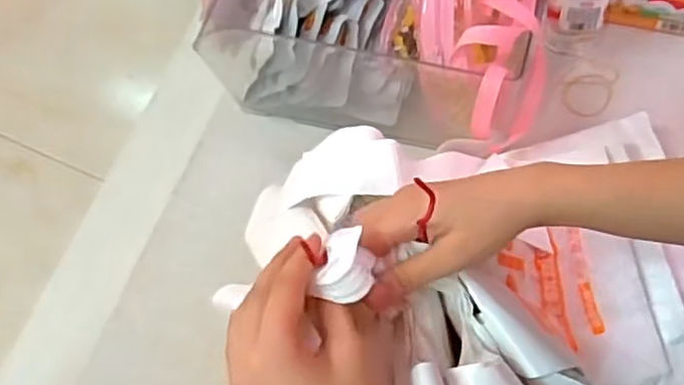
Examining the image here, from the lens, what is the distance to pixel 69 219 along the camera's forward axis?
1.529 m

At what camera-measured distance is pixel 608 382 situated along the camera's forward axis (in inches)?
19.38

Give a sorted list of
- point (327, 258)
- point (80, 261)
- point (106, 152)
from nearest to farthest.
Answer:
point (327, 258) → point (80, 261) → point (106, 152)

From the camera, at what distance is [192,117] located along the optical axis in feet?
2.417

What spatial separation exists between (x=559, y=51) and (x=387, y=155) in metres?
0.268

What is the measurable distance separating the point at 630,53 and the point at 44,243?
1227 mm

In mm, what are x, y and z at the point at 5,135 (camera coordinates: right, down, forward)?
(-668, -120, 1639)

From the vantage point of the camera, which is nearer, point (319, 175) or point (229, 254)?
point (319, 175)

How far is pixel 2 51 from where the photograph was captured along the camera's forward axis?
1.712m

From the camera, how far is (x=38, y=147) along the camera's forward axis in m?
1.610

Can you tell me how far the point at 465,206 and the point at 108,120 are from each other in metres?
1.288

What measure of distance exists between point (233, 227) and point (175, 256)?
5.4 cm

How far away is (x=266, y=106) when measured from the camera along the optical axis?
68.6 centimetres

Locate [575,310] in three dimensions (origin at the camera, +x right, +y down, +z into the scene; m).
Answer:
(0.182, 0.093, 0.519)

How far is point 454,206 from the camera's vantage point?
16.18 inches

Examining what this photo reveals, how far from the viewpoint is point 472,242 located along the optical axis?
40.7 cm

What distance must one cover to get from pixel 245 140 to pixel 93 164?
942 millimetres

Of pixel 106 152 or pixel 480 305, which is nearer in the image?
pixel 480 305

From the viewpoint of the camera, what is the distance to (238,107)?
69.5cm

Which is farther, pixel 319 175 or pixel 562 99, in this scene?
pixel 562 99

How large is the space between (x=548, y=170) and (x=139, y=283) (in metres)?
0.386

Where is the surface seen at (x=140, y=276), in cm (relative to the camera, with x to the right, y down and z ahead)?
(-16.4, 7.2, 65.6)

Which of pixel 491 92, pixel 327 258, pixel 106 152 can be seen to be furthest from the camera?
pixel 106 152
